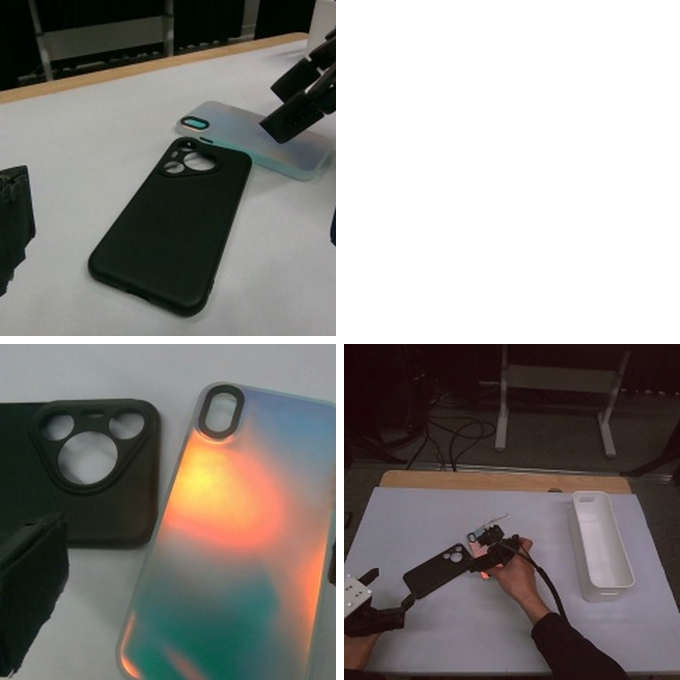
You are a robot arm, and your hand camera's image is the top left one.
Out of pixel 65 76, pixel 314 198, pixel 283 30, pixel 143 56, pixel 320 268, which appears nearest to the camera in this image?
pixel 320 268

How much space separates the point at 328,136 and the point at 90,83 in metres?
0.353

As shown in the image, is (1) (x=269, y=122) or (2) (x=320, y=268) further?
(1) (x=269, y=122)

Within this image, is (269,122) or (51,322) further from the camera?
(269,122)

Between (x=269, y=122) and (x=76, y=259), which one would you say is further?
(x=269, y=122)

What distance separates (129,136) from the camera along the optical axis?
323mm

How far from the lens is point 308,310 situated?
178 millimetres

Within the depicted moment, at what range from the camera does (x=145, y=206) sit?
22.7cm

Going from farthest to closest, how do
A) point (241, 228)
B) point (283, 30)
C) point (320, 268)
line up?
point (283, 30)
point (241, 228)
point (320, 268)

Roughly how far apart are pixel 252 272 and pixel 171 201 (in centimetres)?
7.5

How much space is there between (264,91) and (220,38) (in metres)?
2.377

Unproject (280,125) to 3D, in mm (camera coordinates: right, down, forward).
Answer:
(81, -31, 224)

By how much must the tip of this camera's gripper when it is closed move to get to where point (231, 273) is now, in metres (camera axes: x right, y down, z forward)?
(0.036, 0.060, 0.081)

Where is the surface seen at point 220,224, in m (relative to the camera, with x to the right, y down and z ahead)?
(0.037, 0.040, 0.215)

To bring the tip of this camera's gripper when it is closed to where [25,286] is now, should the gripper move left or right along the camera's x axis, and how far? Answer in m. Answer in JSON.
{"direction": "left", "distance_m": 0.093}

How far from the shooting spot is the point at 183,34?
239.1 centimetres

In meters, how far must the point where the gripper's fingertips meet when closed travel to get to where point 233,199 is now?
0.130

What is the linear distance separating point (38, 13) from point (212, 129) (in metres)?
1.526

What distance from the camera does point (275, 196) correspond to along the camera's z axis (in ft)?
0.828

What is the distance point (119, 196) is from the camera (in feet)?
0.822

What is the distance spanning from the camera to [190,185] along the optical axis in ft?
0.810

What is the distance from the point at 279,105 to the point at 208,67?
0.151 m

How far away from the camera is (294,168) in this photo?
10.68 inches

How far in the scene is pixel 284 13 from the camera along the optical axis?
1.370m

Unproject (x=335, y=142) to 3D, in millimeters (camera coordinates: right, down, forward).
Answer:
(170, -27, 317)

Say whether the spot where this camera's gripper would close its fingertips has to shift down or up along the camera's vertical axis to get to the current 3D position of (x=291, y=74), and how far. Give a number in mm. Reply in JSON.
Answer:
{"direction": "up", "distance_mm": 97}

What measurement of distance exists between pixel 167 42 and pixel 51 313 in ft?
6.162
